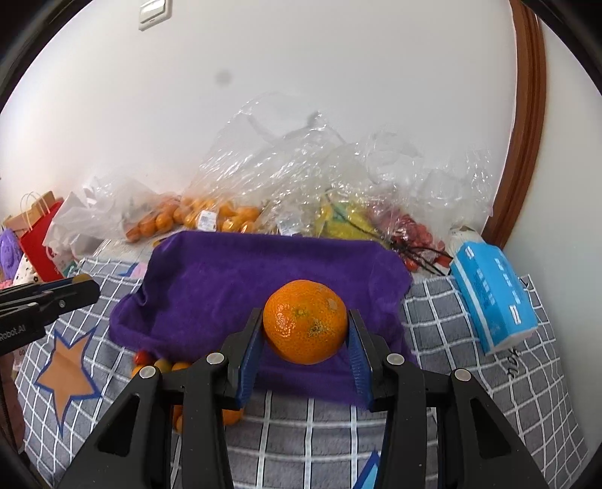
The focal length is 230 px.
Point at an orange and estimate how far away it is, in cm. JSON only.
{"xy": [304, 315], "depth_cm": 9.9}
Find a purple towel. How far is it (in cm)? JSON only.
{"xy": [203, 282], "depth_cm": 31.5}
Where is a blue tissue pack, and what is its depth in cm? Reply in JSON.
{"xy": [494, 298], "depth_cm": 21.0}
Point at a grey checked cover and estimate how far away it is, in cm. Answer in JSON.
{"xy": [287, 442], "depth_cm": 16.5}
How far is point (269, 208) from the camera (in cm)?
39.3
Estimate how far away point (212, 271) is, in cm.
33.3
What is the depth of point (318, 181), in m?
0.365
